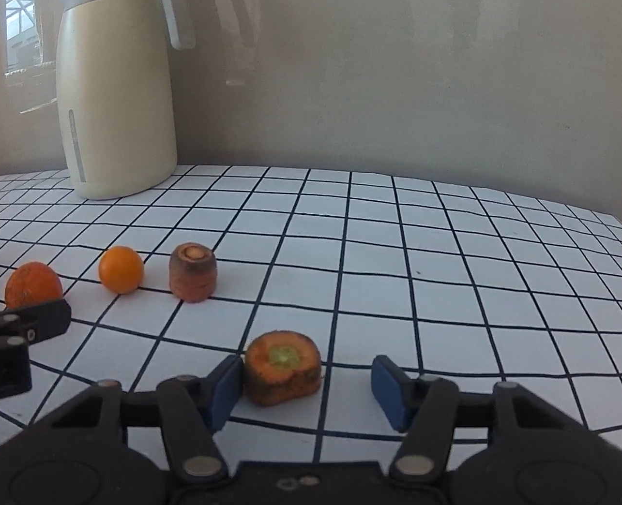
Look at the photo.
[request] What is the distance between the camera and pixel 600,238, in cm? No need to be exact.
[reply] 31
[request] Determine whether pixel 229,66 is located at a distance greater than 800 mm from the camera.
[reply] No
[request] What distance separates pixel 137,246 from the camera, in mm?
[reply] 267
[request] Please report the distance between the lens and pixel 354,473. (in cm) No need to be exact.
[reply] 5
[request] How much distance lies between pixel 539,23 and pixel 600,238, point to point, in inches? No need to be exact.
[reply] 10
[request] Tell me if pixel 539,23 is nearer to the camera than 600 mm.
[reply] Yes
